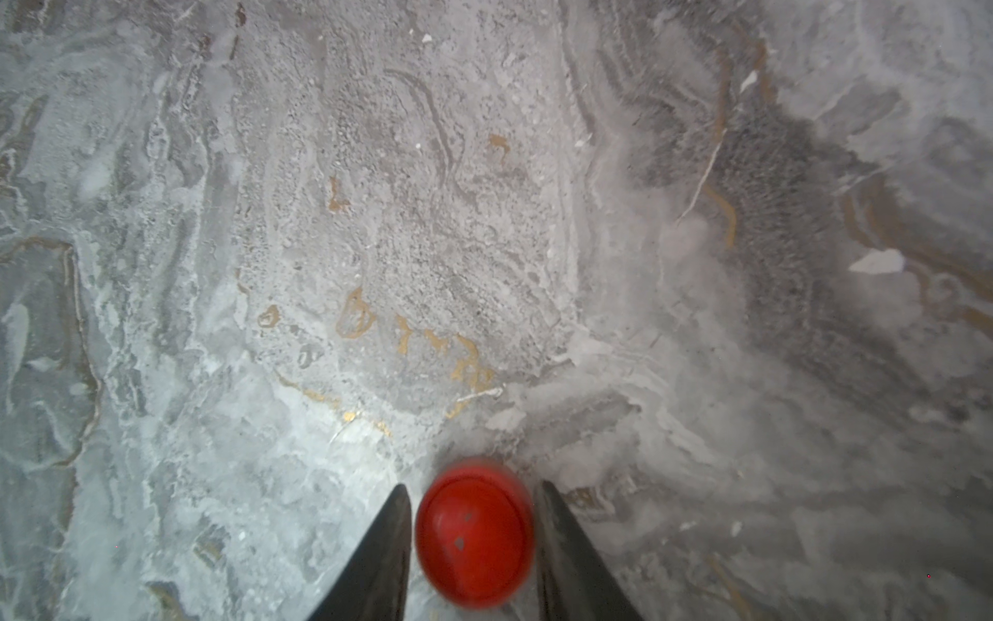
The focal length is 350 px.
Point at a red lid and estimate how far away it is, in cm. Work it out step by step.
Position in the image: (474, 531)
Edge pixels: (415, 533), (532, 533)
Apparent size = 532 - 415 = 117 px
Physical size ≈ 3.0 cm
Distance = focal length * physical size / apparent size = 350 * 3.0 / 117 = 9.0 cm
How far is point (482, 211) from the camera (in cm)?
11.9
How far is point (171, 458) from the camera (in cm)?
12.6
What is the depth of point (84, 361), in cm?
14.0
